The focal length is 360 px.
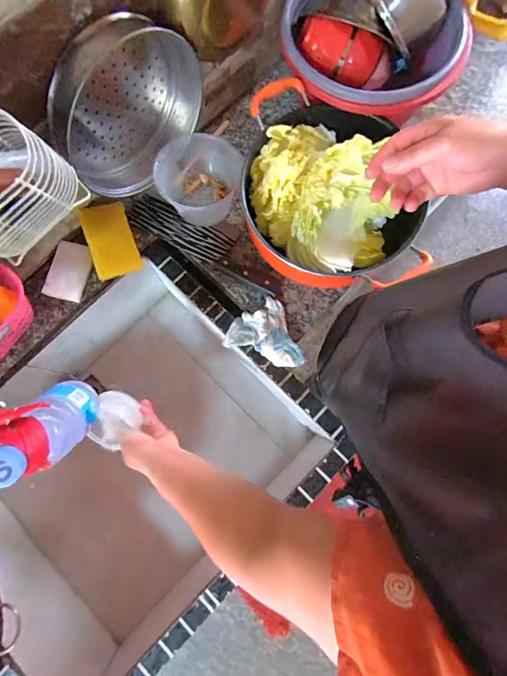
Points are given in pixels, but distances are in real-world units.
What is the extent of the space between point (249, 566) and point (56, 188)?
476 millimetres

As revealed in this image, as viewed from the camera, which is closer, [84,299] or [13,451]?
[13,451]

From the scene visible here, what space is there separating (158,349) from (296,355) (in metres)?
0.36

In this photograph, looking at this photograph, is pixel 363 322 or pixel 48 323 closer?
pixel 363 322

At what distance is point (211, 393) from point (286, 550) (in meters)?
0.49

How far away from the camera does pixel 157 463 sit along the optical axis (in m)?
0.50

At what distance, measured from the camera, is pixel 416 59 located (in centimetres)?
63.6

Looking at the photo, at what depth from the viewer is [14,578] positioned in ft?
2.38

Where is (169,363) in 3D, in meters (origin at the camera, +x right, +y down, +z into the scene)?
(-0.190, 0.057, 0.822)

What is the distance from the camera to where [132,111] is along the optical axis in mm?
557

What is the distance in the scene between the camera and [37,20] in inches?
15.41

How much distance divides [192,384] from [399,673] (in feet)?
2.21

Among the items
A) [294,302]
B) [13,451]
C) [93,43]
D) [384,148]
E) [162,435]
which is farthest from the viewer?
[294,302]

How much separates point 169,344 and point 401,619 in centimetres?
71.0

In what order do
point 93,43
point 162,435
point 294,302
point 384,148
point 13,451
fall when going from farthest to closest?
point 294,302 > point 162,435 > point 93,43 > point 384,148 > point 13,451

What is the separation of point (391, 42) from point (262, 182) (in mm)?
304

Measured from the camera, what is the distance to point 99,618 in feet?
2.45

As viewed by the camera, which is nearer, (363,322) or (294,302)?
(363,322)

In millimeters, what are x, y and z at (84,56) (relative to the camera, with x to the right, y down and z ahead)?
(-208, -346, 445)

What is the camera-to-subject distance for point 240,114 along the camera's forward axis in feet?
2.39

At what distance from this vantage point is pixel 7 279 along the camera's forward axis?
53.9cm

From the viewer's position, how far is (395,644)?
0.584ft

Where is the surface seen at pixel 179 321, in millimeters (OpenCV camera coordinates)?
(-170, -38, 834)
